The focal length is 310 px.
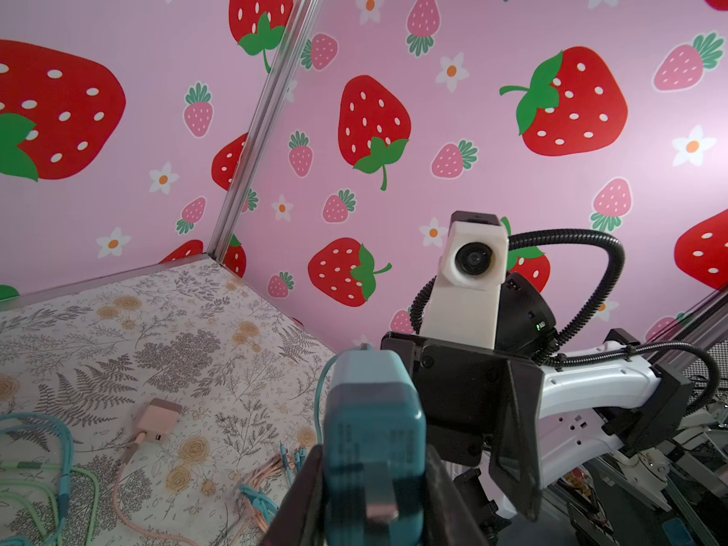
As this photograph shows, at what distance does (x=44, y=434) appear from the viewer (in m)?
0.369

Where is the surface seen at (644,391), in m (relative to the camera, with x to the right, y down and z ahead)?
(0.291, 0.115, 0.299)

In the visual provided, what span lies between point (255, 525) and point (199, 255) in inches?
23.73

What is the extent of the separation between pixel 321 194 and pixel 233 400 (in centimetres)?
45.4

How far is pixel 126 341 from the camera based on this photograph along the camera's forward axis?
0.515 m

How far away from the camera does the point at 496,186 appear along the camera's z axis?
61.6 cm

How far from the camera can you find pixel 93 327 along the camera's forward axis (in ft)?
1.657

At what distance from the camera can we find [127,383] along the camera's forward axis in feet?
1.515

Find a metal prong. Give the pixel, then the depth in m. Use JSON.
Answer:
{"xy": [379, 500], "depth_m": 0.069}

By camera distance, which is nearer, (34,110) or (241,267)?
(34,110)

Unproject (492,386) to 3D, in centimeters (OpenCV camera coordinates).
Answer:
(7.3, 6.1, 16.8)

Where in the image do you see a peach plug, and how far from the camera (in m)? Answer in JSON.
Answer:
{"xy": [157, 418], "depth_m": 0.417}

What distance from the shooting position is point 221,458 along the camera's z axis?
443 millimetres

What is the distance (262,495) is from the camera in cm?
42.7

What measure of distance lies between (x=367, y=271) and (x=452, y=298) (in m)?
0.564

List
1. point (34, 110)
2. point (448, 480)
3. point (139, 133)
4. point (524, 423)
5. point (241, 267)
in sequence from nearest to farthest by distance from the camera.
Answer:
1. point (448, 480)
2. point (524, 423)
3. point (34, 110)
4. point (139, 133)
5. point (241, 267)

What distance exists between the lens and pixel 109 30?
0.419 meters

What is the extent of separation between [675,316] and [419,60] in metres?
0.692

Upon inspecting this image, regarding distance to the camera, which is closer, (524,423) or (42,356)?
(524,423)
